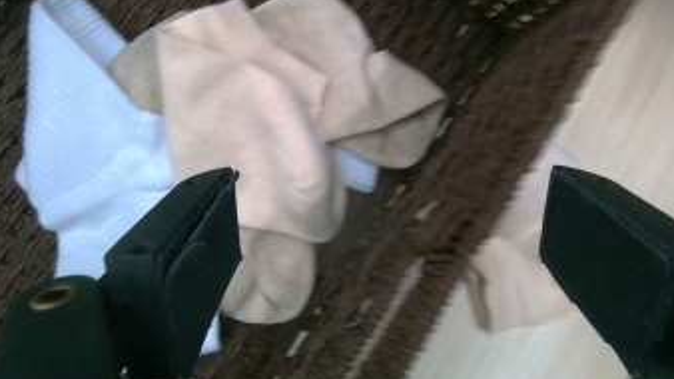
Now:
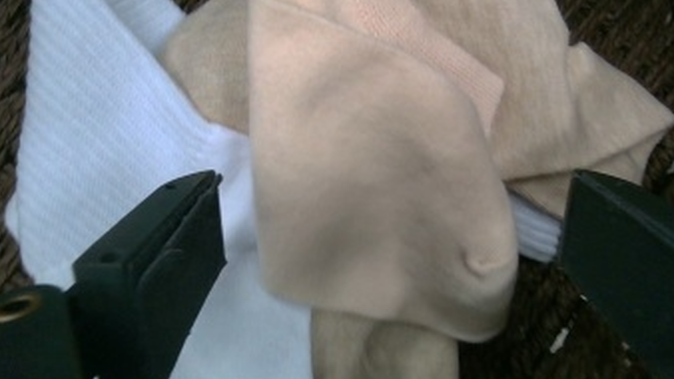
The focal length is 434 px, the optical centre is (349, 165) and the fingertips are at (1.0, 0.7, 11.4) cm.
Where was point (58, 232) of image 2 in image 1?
[51, 179]
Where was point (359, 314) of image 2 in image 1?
[244, 225]
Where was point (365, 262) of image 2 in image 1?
[244, 192]
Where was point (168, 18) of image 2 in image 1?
[115, 46]
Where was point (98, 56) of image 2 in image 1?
[71, 73]
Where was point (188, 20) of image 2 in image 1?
[128, 47]
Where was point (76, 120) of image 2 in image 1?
[59, 111]
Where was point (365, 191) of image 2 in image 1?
[236, 146]
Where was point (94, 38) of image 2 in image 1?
[68, 62]
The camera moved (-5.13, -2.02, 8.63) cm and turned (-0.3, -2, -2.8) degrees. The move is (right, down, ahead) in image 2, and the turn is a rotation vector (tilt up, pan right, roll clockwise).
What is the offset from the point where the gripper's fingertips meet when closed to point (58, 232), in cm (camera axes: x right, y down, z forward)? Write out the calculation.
Same point in image 1: (51, 179)
Lens distortion: small
Without the rotation = (51, 179) rotated by (0.3, 2, 2.8) degrees = (73, 163)
Parallax in y = 163 - 232 = -69 px
Pixels from centre = 163 - 165 = -2 px
Depth = (focal length · move down - pixels from centre · move ahead) / parallax = (434 · (-2.02) - (-2) · 8.63) / (-69) = (-876.68 - (-17.26)) / (-69) = -859.42 / (-69) = 12.5 cm
Right of the camera = (x - centre x) · depth / focal length = (58 - 349) · 12.5 / 434 = -8.4 cm
Down from the camera = (y - centre y) · depth / focal length = (232 - 165) · 12.5 / 434 = 1.9 cm
Offset = (right, down, depth) - fingertips = (-8.4, 1.9, 12.5) - (1.0, 0.7, 11.4) = (-9.4, 1.2, 1.1) cm
Between the fingers? no
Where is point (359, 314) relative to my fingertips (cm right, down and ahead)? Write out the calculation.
Same point in image 1: (244, 225)
Lens distortion: small
Without the rotation = (244, 225) rotated by (0.3, 2, 2.8) degrees = (257, 217)
Parallax in x = 257 - 359 = -102 px
Pixels from centre = 257 - 349 = -92 px
Depth = (focal length · move right - pixels from centre · move ahead) / parallax = (434 · (-5.13) - (-92) · 8.63) / (-102) = (-2226.42 - (-793.96)) / (-102) = -1432.46 / (-102) = 14.0 cm
Right of the camera = (x - centre x) · depth / focal length = (359 - 349) · 14.0 / 434 = 0.3 cm
Down from the camera = (y - centre y) · depth / focal length = (314 - 165) · 14.0 / 434 = 4.8 cm
Offset = (right, down, depth) - fingertips = (0.3, 4.8, 14.0) - (1.0, 0.7, 11.4) = (-0.7, 4.1, 2.6) cm
Between the fingers? no
